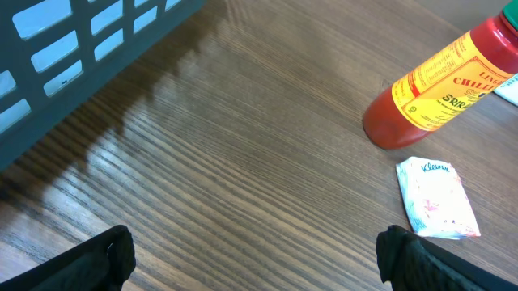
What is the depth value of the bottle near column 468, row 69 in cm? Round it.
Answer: 19
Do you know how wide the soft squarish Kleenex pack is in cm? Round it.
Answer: 6
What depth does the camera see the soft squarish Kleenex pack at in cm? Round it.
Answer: 23
